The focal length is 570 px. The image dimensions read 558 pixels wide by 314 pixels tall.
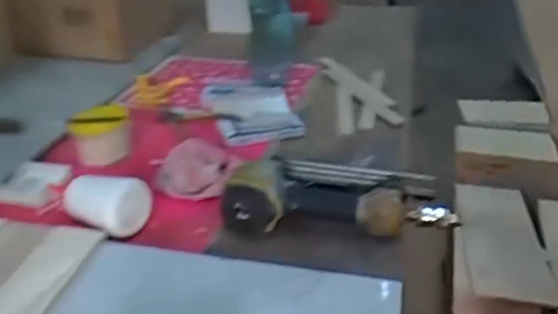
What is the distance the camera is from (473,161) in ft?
3.105

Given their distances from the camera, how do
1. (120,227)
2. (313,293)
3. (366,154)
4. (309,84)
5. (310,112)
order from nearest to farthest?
(313,293) → (120,227) → (366,154) → (310,112) → (309,84)

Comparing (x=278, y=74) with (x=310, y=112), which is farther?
(x=278, y=74)

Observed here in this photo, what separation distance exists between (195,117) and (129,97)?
0.156 m

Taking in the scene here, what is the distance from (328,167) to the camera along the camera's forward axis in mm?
743

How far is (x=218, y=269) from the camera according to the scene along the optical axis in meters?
0.564

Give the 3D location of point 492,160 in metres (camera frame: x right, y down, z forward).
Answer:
(0.355, 0.006, 0.944)

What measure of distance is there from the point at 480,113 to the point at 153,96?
587 millimetres

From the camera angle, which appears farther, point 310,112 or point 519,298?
point 310,112

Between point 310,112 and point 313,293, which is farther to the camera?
point 310,112

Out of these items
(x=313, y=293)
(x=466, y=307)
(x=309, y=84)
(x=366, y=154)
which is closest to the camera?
(x=313, y=293)

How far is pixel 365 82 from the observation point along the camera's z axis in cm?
109.1

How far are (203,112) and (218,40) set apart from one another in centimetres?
56.9

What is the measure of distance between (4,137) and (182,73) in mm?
392

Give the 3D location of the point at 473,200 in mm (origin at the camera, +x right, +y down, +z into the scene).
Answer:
(306, 68, 893)

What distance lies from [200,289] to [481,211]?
0.527 m

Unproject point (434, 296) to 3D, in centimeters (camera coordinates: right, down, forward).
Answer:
(26.6, 23.8, 96.9)

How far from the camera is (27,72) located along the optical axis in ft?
3.812

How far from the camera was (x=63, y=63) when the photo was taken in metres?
1.197

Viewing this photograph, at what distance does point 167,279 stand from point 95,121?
337 millimetres

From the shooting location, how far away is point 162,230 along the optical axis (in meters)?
0.653

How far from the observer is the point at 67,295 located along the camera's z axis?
0.524 m

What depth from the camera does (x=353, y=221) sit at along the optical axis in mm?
624
